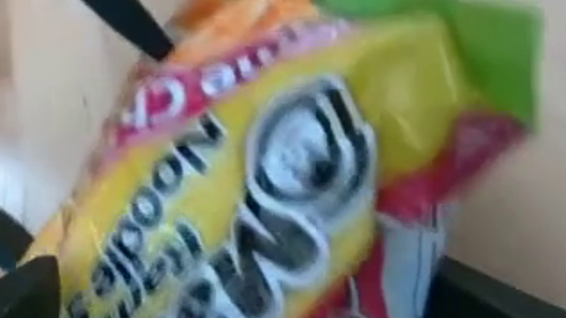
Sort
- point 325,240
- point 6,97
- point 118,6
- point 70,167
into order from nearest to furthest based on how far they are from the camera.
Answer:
point 325,240, point 118,6, point 70,167, point 6,97

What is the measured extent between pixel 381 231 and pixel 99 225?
48 mm

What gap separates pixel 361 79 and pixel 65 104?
0.133 metres

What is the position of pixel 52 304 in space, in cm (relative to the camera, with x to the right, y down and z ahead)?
(-3.8, 2.4, 8.9)

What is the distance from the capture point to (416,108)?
0.085m

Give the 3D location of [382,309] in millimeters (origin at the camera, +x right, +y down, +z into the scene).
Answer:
(14, 21, 84)

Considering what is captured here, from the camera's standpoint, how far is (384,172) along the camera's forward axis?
0.275 feet

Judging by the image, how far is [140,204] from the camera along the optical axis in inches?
3.69

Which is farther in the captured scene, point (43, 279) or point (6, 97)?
point (6, 97)

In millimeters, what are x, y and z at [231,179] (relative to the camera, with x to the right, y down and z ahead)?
(-8, 3, 87)

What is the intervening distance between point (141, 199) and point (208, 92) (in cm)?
2.1

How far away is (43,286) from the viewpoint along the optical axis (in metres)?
0.085

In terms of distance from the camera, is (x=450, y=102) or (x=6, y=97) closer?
(x=450, y=102)

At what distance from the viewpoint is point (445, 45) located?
0.285 feet

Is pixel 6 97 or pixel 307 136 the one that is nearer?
pixel 307 136

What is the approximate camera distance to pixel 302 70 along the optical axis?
0.087m

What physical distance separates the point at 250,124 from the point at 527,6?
0.208 feet

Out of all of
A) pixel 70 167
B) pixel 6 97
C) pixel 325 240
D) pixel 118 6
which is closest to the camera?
pixel 325 240

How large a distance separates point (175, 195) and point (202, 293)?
0.017 meters

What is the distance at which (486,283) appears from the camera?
9.3 cm

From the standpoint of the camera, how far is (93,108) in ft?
0.581

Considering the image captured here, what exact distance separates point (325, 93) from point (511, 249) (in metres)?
0.045

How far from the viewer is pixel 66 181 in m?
0.173
